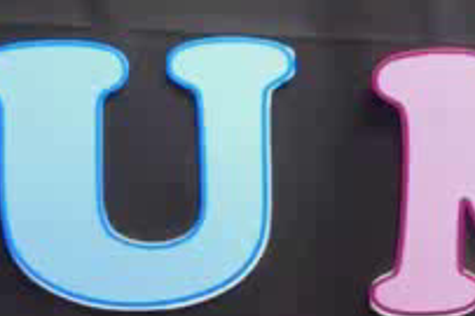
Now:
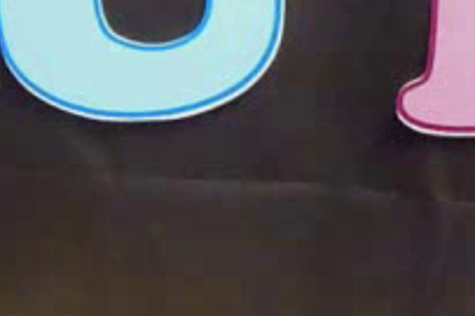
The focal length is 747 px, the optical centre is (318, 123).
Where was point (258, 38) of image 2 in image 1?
[247, 239]
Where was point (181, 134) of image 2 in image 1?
out of view
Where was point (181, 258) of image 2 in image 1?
out of view
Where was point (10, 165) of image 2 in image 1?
out of view
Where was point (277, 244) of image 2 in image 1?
out of view
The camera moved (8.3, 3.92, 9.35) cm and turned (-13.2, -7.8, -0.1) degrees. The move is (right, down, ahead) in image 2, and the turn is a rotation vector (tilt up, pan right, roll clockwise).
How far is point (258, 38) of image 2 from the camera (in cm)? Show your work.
Match in image 1: (247, 239)
Lens distortion: too large to triangulate
Depth by eye: about 64.7 cm
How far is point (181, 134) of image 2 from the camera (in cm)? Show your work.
Match in image 1: out of view, so can't triangulate
Depth by eye: about 68.6 cm
